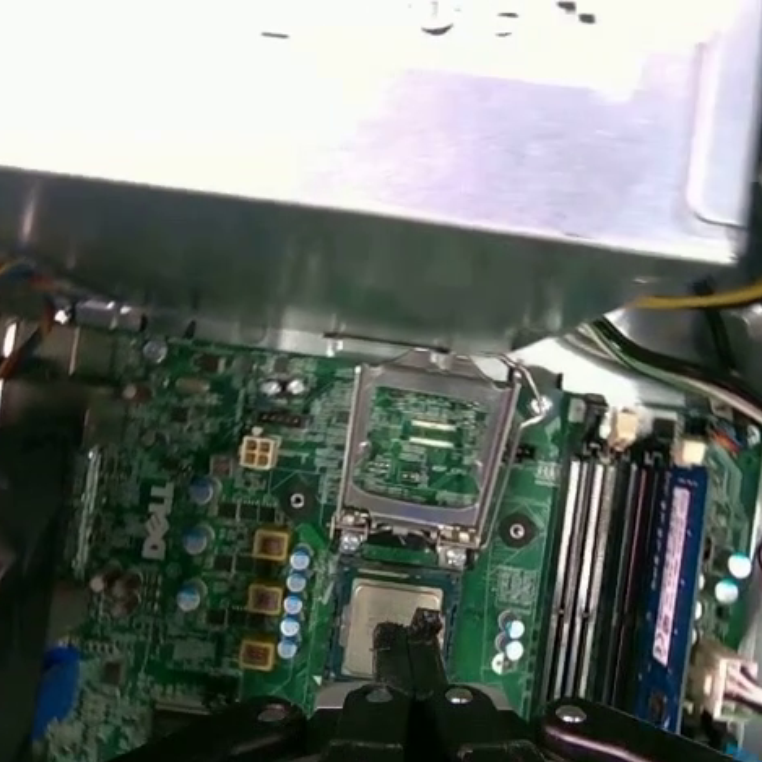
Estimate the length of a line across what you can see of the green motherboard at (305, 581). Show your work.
Real span ≈ 16.6 cm
Edges: (68, 552), (553, 613)
Apparent span = √((553 − 68)² + (613 − 552)²) = 489 px
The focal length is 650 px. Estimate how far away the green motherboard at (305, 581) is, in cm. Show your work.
Distance = focal length × real span / apparent span = 650 × 16.6 / 489 = 22.1 cm
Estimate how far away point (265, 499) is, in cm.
21.9
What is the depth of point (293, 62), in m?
0.079
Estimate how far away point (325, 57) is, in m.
0.079
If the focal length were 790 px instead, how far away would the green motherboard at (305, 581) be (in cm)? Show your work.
Distance = focal length × real span / apparent span = 790 × 16.6 / 489 = 26.8 cm
